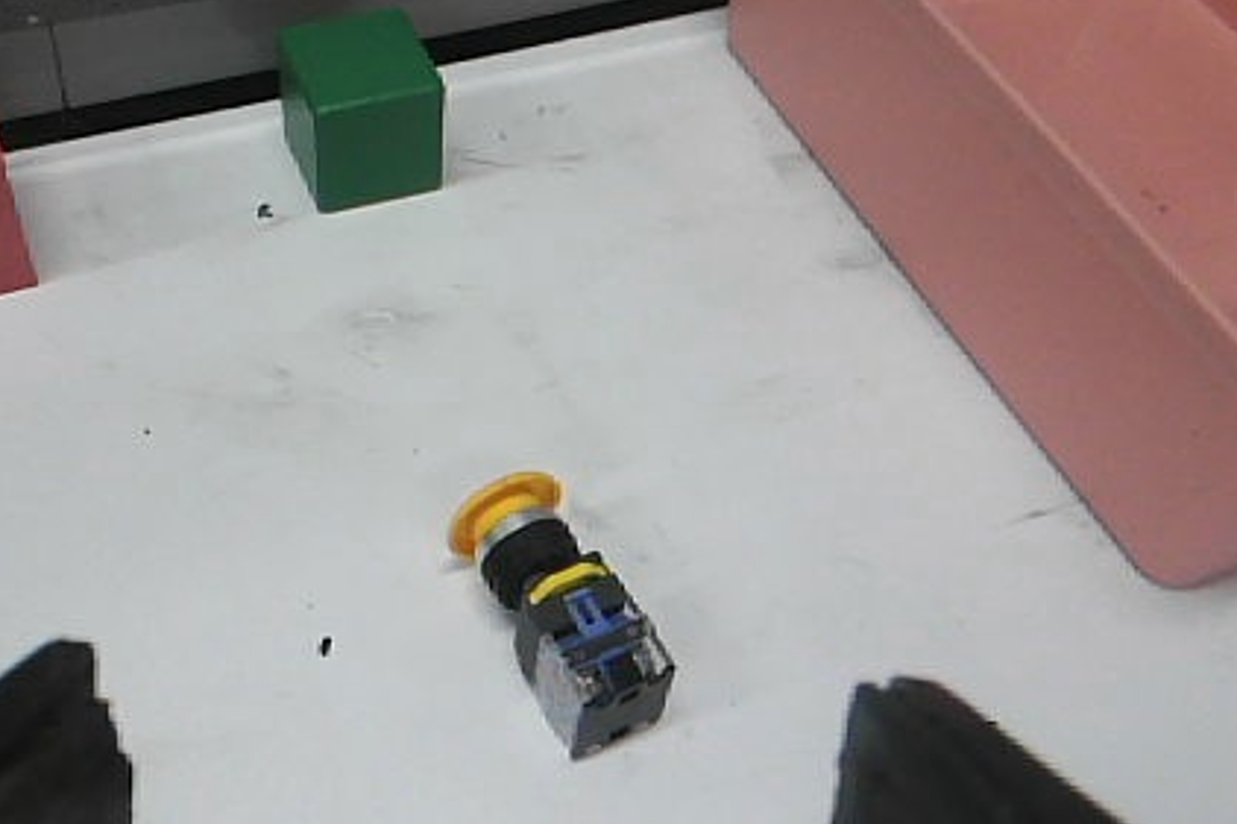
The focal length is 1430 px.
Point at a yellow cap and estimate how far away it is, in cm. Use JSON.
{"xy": [517, 494], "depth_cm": 41.5}
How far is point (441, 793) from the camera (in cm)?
38.8
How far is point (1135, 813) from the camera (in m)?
0.398
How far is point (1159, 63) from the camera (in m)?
0.612
